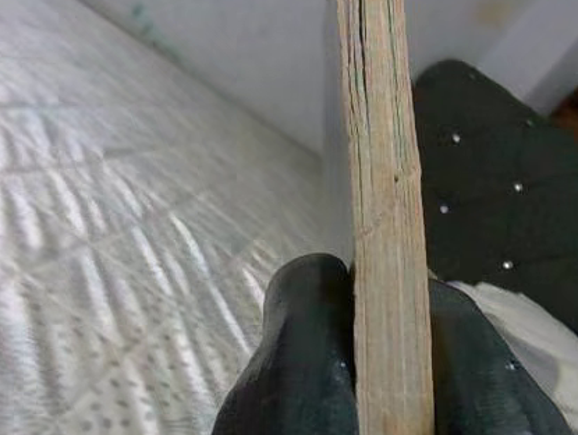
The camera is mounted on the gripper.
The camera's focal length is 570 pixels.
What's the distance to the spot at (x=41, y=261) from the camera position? Around 17.6 inches.
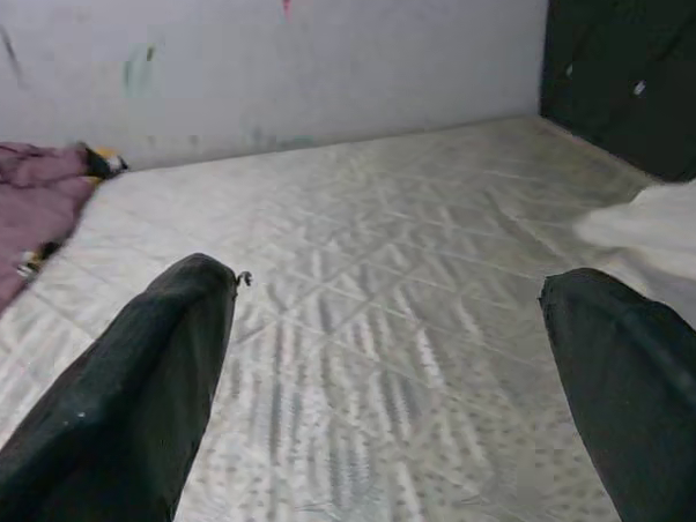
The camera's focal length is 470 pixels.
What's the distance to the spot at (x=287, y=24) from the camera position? Around 49.2 inches.
